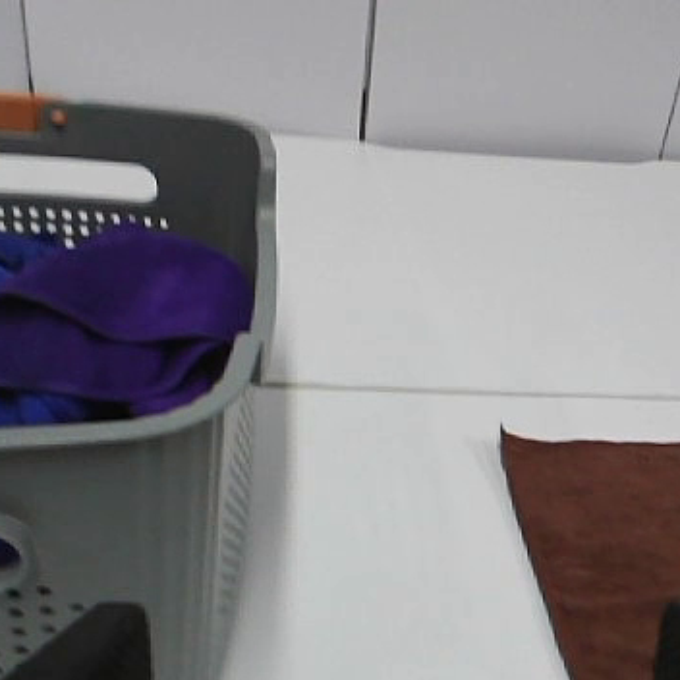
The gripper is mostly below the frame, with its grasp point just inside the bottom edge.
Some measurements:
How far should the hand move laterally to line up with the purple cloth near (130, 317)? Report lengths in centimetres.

Looks like 14.6 centimetres left.

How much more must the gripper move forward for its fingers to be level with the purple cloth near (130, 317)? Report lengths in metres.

About 0.417 metres along the axis.

